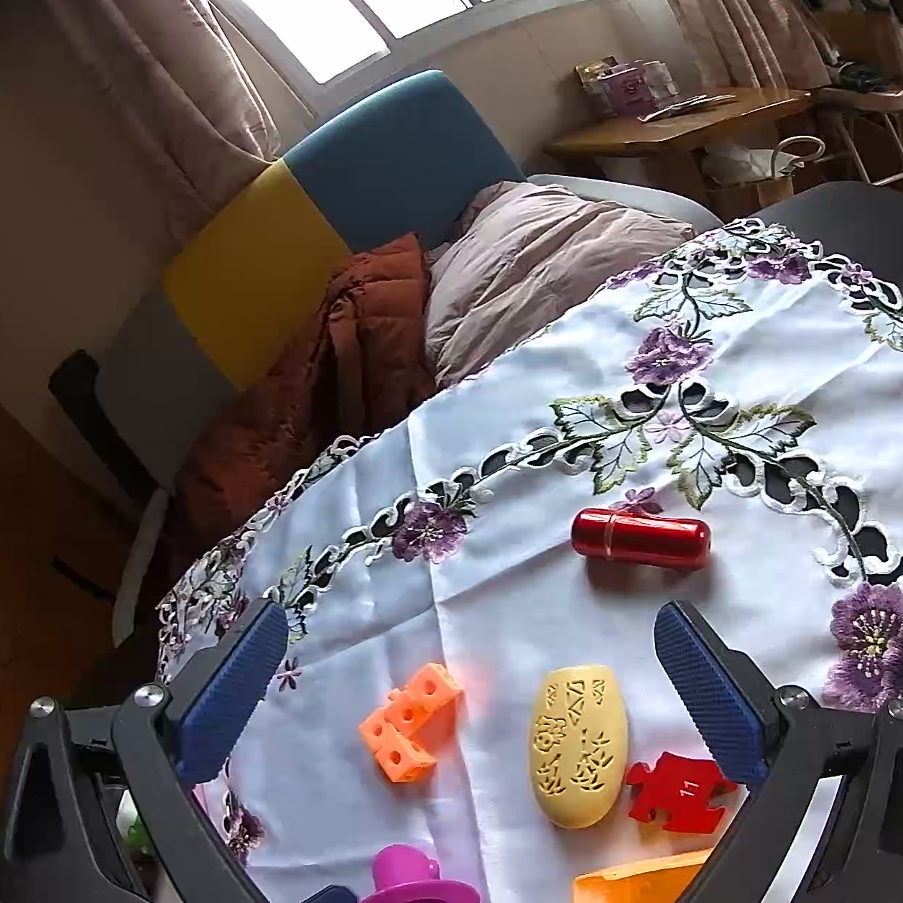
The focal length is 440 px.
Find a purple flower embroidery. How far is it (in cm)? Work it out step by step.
Location: (431, 531)
Edge pixels: (418, 555), (442, 507)
Apparent size = √((442 - 418)² + (555 - 507)²) = 54 px
Physical size ≈ 3.7 cm
Depth = focal length · physical size / apparent size = 440 · 3.7 / 54 = 30.1 cm
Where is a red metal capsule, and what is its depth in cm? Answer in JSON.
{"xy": [607, 534], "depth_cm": 20.5}
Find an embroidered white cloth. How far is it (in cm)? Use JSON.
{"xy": [746, 379], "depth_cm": 23.3}
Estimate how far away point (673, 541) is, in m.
0.186
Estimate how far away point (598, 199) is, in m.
0.542
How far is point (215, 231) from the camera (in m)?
0.699
